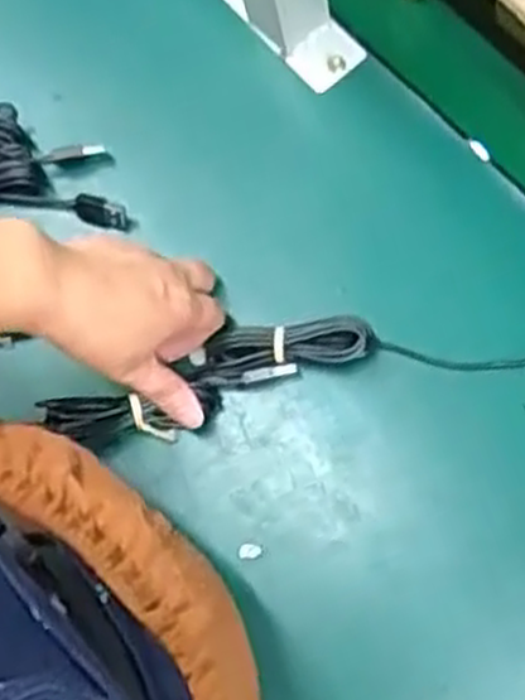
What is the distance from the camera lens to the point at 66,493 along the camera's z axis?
1.275ft

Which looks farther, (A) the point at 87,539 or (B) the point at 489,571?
(B) the point at 489,571

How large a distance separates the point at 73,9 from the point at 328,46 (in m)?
0.172

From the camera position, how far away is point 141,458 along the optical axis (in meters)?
0.559

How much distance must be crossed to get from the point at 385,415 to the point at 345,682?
0.481ft

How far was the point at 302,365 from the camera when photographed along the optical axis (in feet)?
1.843

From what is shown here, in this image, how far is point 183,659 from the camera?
0.373 m

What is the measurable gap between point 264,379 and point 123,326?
0.105m

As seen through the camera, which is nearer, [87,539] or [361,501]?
[87,539]

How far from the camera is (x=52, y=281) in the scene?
18.46 inches

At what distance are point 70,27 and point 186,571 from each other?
0.399 m

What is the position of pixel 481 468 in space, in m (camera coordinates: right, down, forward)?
(0.122, 0.066, 0.542)

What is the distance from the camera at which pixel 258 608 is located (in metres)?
0.543

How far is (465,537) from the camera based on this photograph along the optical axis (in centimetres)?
53.8

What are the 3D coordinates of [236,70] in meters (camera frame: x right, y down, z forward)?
(-0.015, -0.175, 0.624)

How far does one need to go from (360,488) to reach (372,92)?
0.238 metres

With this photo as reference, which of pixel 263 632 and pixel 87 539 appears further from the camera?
pixel 263 632

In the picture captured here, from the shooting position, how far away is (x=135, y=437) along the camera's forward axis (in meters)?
0.558

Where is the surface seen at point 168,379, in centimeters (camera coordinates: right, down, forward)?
(-4.8, 1.5, 53.0)

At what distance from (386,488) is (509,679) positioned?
120mm

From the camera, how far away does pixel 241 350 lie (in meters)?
0.554
